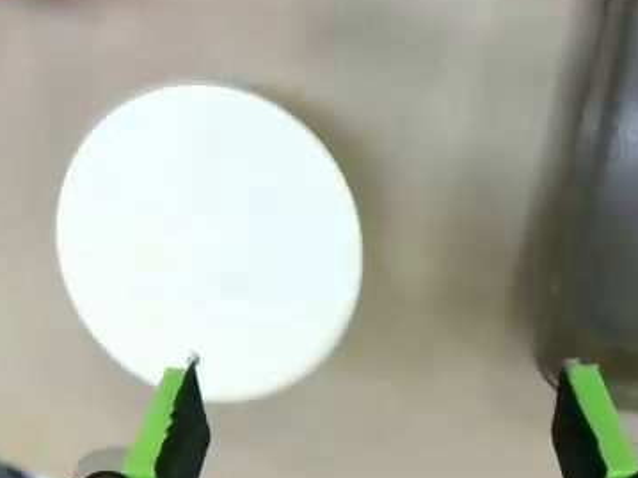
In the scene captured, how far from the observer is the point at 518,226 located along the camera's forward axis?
25.2 centimetres

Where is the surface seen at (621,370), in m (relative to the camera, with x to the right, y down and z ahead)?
(0.126, 0.057, 0.248)

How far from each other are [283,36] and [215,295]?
10.6 cm

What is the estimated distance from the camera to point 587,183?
0.790 feet

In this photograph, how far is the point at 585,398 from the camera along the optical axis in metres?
0.12

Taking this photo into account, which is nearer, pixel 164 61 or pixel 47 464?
pixel 164 61

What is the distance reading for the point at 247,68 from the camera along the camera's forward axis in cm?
25.5

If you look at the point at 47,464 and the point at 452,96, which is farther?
the point at 47,464

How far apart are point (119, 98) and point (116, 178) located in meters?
0.06

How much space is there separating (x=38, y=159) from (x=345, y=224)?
15.8cm

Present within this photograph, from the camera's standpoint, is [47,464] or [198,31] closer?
[198,31]

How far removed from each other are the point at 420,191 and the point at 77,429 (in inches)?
8.36

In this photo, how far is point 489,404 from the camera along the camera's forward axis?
27.3 cm

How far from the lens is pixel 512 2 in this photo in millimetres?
232

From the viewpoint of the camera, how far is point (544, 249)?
0.829 ft

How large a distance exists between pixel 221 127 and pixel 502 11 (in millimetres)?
118

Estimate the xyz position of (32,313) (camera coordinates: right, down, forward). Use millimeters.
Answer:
(-143, 38, 299)

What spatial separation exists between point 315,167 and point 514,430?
0.16m

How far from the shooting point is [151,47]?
259mm

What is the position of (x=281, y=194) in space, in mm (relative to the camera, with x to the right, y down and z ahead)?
(-12, -15, 214)

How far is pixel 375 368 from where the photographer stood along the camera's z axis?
0.909ft
